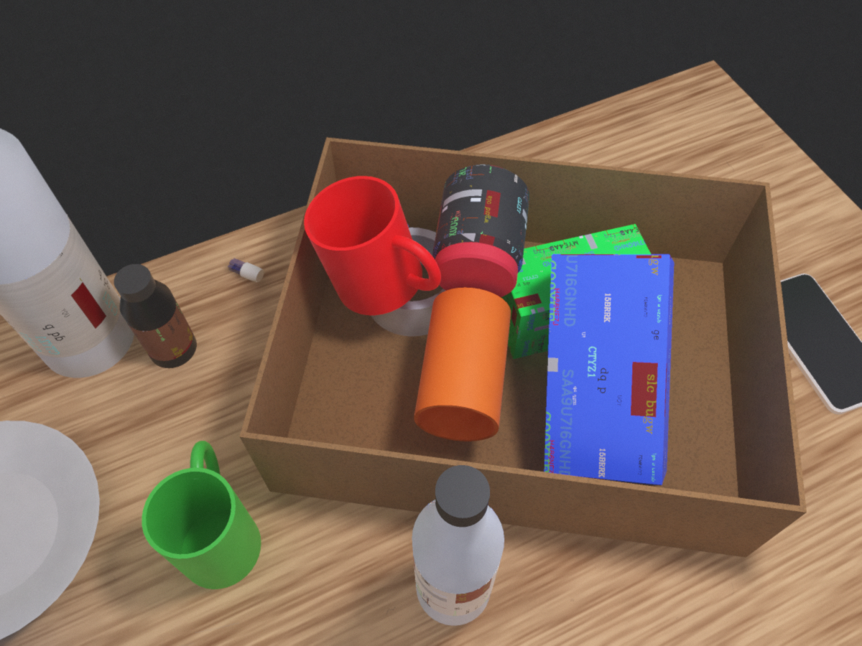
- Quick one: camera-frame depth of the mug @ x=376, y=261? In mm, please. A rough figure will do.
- Around 613 mm
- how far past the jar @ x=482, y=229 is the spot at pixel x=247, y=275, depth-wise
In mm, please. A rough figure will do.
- Around 148 mm
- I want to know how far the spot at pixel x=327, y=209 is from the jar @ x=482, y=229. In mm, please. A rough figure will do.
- Around 135 mm
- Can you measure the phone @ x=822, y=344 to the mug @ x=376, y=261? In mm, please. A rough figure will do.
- Around 432 mm
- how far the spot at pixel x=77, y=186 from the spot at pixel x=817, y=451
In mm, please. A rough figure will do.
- Around 1821 mm
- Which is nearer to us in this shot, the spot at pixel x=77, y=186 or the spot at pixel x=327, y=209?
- The spot at pixel x=327, y=209
